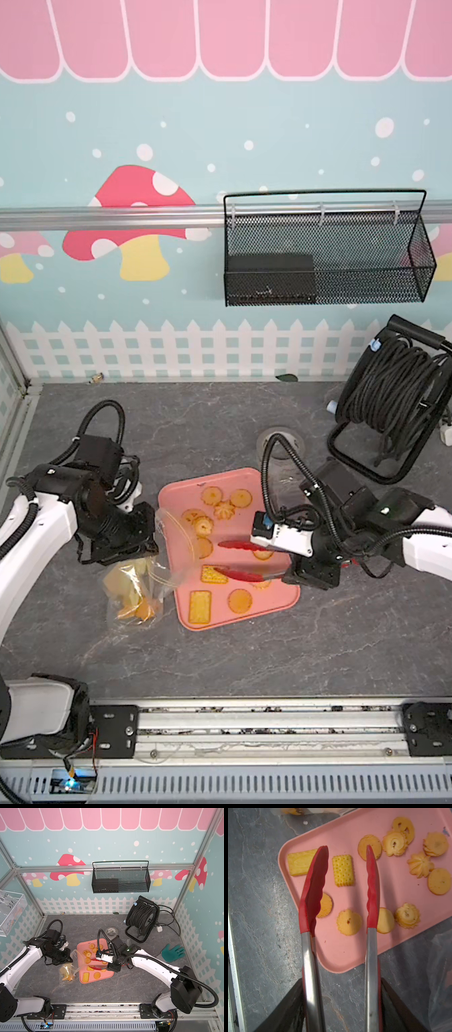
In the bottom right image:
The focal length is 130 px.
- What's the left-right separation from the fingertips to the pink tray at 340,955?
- Left: 0.4cm.
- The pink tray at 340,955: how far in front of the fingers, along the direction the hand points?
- Approximately 9.8cm.
